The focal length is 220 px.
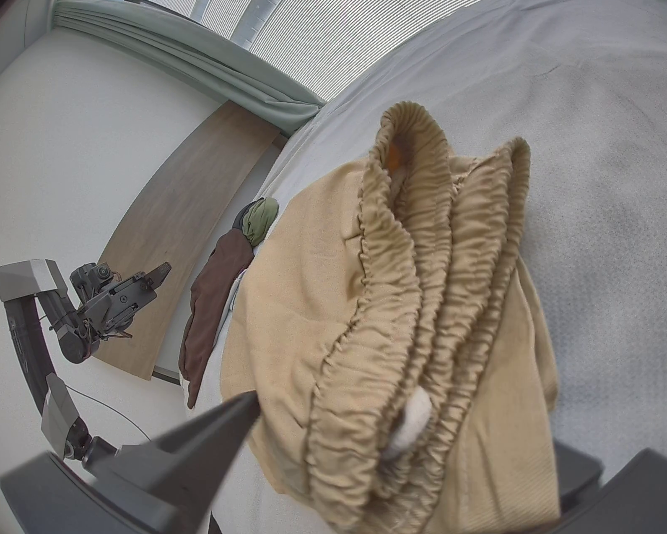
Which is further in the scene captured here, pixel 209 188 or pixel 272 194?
pixel 209 188

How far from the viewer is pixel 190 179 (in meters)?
0.904

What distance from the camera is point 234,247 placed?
1.605ft

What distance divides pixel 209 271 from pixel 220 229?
0.554m

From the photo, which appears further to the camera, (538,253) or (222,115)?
(222,115)

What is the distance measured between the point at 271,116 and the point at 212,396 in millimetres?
1339

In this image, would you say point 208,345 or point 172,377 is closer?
point 208,345

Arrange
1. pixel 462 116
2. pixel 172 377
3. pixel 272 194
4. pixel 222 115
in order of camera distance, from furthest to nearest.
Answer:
pixel 222 115, pixel 172 377, pixel 272 194, pixel 462 116

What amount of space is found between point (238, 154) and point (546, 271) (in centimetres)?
132.5

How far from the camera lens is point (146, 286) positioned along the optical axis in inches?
10.95

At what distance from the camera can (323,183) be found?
0.176 m

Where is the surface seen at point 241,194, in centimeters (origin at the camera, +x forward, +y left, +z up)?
(105.2, 47.0, 37.6)

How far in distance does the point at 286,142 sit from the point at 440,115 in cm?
133.9

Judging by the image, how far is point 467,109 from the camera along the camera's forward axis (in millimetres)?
133

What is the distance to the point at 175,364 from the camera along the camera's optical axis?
74.8 centimetres

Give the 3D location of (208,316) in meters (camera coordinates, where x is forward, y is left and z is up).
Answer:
(0.420, 0.267, -0.100)

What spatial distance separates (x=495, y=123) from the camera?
0.106m

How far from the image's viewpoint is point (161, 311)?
741 mm

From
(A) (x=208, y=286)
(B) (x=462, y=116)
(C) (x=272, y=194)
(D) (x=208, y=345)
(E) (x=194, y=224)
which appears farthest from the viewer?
(E) (x=194, y=224)

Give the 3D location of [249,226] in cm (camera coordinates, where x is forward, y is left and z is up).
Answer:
(48.0, 19.1, 9.3)

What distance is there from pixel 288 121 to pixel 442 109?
4.006 ft

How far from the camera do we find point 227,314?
403mm

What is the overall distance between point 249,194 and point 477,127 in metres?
1.134
